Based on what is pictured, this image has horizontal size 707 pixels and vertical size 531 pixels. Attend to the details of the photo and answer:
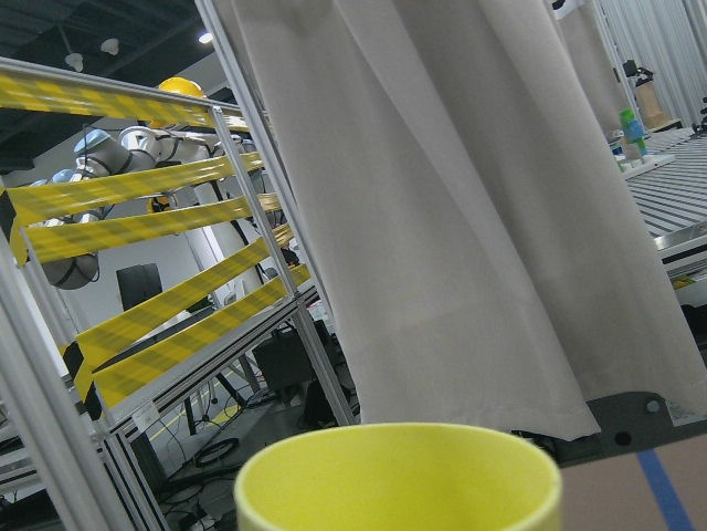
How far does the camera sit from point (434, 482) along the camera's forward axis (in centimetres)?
14.6

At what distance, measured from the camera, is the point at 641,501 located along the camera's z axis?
28.6 cm

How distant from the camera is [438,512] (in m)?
0.14

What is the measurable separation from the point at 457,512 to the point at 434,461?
1.4 cm

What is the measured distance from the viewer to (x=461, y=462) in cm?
14.3

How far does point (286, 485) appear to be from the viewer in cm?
13.5

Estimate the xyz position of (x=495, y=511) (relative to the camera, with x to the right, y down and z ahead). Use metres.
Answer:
(0.037, 0.064, 0.134)

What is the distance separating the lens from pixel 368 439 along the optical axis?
150 millimetres

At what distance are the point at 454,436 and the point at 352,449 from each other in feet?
0.10

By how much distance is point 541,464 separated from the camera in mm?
125

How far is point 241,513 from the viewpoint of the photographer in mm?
107

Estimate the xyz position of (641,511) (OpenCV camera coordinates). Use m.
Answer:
(0.157, 0.133, 0.279)

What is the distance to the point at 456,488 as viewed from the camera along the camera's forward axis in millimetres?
143

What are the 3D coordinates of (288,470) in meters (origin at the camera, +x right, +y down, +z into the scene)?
(-0.017, 0.054, 0.137)
